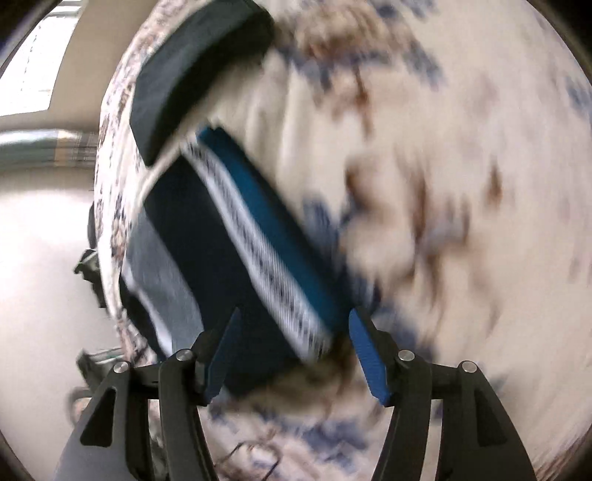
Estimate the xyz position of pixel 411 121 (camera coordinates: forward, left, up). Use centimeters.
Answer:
(13.7, -9.0, 10.0)

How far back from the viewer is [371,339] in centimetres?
8.4

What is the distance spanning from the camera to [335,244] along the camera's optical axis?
0.601 feet

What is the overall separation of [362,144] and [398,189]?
0.151ft

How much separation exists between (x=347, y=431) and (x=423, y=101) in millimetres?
327

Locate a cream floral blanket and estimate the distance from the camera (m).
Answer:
[463, 185], 0.123 m

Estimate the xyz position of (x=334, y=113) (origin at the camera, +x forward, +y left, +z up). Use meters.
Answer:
(0.170, -0.036, 0.120)

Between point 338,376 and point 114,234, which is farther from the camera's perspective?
point 114,234

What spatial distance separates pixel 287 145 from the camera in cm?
19.7

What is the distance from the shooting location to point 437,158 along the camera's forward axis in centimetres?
13.1

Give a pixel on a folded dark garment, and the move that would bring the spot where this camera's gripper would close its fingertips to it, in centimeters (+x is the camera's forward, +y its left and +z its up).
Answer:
[192, 70], offset (7.5, 13.0, 27.0)

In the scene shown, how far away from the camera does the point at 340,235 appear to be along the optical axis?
0.180 m

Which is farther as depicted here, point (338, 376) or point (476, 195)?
point (338, 376)

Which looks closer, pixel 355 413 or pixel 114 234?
pixel 355 413

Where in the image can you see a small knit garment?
(237,255)

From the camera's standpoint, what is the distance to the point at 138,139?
30.4cm

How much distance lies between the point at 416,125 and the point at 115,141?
78.8 cm

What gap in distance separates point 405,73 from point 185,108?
0.292 m

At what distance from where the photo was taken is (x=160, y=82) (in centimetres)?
23.9

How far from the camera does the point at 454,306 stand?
134 millimetres
